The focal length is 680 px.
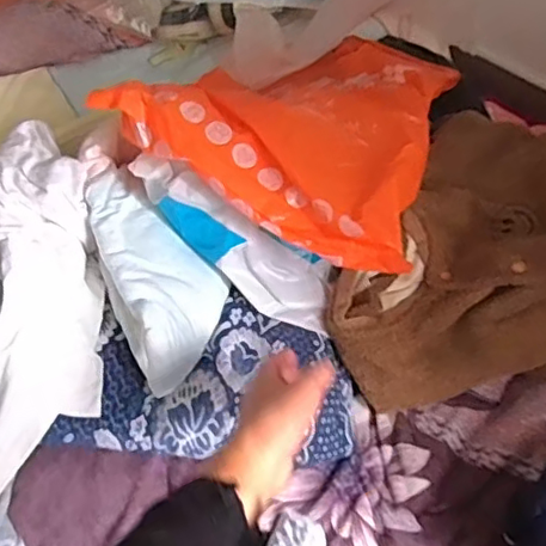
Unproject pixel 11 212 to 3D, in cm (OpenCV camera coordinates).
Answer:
(-28.3, -6.6, 73.4)

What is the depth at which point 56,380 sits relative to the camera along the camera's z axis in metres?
0.671

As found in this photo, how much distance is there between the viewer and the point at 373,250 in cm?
66.2

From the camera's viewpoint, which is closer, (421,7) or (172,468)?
(172,468)

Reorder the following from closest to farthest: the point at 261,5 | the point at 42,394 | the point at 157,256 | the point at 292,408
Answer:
the point at 292,408, the point at 42,394, the point at 157,256, the point at 261,5

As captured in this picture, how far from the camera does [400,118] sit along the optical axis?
29.26 inches

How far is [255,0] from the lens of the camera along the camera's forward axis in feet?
3.207

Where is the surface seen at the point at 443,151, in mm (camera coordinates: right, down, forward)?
(194, -139, 767)

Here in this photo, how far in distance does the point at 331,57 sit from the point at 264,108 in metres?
0.230

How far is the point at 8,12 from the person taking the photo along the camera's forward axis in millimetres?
956

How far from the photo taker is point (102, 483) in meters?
0.697

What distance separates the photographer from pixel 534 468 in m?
0.704

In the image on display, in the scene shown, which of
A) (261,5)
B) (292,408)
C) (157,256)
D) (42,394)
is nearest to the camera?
(292,408)

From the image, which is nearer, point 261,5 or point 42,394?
point 42,394

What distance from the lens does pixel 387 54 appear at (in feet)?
2.900

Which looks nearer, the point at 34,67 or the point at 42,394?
the point at 42,394

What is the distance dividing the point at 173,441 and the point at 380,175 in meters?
0.338

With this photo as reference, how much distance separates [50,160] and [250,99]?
0.239 metres

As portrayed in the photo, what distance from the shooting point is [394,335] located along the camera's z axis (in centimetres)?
72.7

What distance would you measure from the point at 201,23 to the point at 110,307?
48.1 centimetres

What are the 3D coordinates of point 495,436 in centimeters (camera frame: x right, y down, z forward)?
(23.5, 17.3, 72.2)

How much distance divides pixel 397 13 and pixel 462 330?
0.541 metres

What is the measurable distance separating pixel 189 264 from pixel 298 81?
325 millimetres
